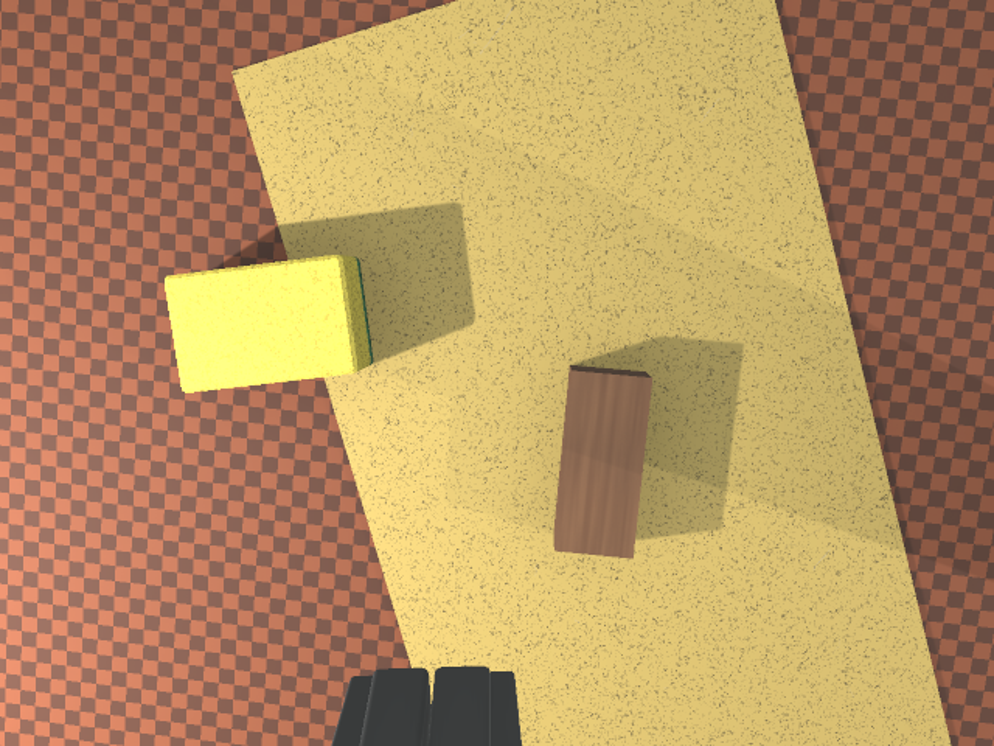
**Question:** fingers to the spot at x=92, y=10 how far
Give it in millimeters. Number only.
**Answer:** 450

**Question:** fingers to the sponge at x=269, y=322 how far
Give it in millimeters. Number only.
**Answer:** 313

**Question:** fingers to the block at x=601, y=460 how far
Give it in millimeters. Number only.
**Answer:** 303

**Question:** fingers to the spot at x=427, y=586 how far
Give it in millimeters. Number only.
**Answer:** 347

